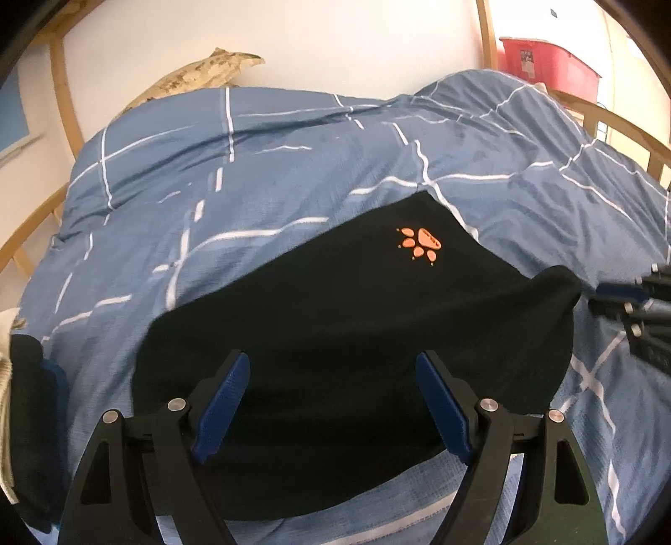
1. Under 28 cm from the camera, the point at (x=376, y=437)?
yes
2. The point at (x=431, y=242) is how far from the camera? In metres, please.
approximately 0.218 m
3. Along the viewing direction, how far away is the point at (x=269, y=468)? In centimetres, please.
approximately 11.0 cm
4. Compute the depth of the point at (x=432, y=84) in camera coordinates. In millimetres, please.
approximately 695 mm
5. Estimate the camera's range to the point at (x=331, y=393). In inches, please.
approximately 5.5 in
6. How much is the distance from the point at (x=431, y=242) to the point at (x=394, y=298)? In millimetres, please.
approximately 73 mm
